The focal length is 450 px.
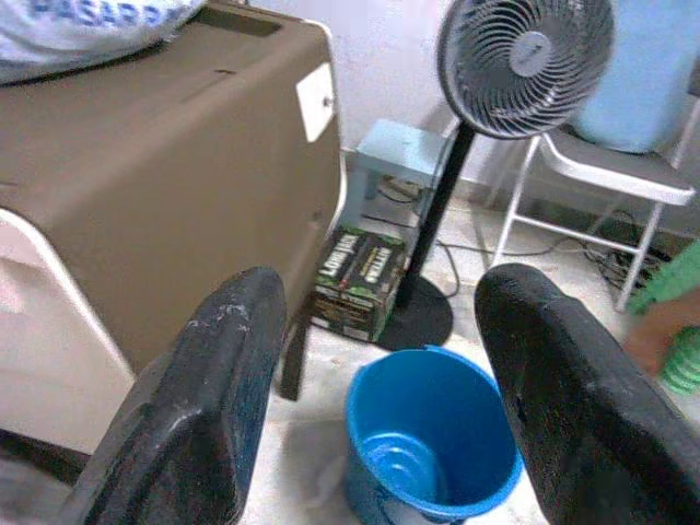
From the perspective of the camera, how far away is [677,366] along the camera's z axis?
112.1cm

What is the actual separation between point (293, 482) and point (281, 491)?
2.6 cm

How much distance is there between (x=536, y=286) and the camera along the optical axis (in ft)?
0.272

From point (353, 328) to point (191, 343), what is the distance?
969 mm

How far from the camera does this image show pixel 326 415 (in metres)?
0.912

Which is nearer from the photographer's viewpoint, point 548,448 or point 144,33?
point 548,448

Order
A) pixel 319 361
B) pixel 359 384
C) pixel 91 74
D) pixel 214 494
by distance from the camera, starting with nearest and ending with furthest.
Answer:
pixel 214 494 → pixel 91 74 → pixel 359 384 → pixel 319 361

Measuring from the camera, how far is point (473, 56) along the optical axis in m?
0.661

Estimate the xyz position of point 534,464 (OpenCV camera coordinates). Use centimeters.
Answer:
(3.1, 3.5, 7.6)

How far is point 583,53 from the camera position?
2.174ft

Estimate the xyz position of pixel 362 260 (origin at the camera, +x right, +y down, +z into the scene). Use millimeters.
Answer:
(22, -1, 1045)

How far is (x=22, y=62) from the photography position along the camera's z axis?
0.254 metres

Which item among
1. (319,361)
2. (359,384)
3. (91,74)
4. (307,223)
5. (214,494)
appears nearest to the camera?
(214,494)

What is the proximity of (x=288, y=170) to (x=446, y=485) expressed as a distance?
2.351 ft

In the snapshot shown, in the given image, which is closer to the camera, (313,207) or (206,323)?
(206,323)

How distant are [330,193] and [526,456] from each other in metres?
0.413

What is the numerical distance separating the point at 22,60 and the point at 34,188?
0.460ft

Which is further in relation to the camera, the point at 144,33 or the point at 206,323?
the point at 144,33

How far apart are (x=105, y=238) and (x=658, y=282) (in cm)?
147.1

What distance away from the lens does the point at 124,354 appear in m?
0.201

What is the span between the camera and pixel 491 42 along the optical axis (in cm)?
65.0

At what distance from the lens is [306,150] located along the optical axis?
0.386 meters

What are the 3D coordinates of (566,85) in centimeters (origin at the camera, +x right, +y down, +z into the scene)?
(33.0, -27.2, 68.4)
